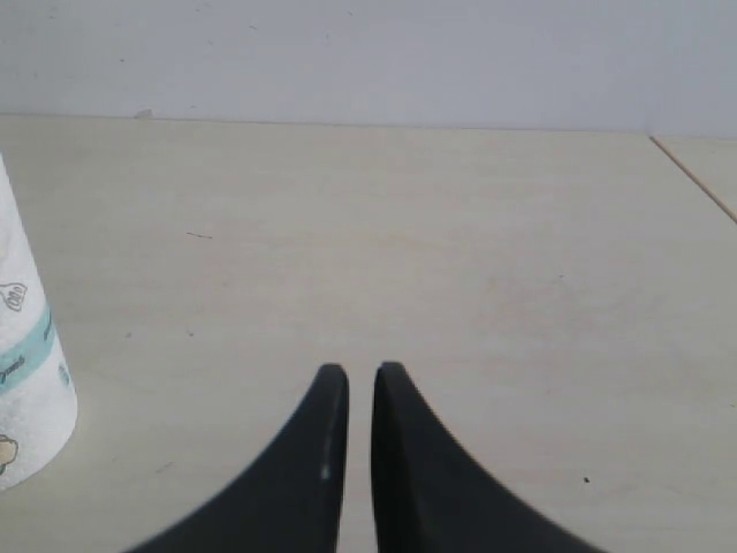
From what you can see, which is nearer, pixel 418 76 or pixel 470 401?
pixel 470 401

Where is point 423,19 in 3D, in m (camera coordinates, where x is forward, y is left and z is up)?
(0.592, -0.058, 0.244)

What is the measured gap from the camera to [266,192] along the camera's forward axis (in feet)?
1.742

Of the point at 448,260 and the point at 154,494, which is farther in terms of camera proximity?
the point at 448,260

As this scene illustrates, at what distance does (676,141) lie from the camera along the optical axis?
0.651m

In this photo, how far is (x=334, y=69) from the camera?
2.052 ft

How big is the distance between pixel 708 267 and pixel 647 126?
0.883 ft

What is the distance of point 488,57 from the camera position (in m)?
0.615

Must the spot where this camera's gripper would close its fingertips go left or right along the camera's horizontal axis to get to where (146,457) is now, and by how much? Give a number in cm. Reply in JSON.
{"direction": "left", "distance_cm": 11.4}

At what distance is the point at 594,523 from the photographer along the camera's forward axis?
0.277m

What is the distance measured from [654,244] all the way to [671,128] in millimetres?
258

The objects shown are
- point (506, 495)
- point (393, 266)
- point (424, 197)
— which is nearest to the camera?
point (506, 495)

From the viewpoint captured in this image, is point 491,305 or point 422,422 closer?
point 422,422

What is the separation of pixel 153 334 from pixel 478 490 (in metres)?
0.338

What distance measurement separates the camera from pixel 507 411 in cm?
33.0

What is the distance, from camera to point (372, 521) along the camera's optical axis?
0.275 meters

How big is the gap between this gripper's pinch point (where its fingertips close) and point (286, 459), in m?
0.042

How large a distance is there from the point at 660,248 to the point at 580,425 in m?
0.217

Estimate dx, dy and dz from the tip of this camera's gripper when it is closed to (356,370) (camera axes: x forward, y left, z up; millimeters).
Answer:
(232, 6, -40)

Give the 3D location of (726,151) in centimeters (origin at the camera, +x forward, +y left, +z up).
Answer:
(63.4, -39.7, 11.4)

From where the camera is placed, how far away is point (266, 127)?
2.151 ft

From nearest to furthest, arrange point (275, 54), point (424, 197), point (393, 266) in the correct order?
point (393, 266) < point (424, 197) < point (275, 54)

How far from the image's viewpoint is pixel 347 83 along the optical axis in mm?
635

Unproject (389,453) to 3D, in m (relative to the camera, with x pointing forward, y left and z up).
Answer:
(0.089, -0.004, -0.031)

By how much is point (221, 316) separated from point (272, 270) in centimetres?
6.0

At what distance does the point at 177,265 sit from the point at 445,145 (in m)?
0.327

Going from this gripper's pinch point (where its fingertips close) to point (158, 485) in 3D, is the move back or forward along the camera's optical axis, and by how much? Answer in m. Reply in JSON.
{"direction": "forward", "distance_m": 0.166}
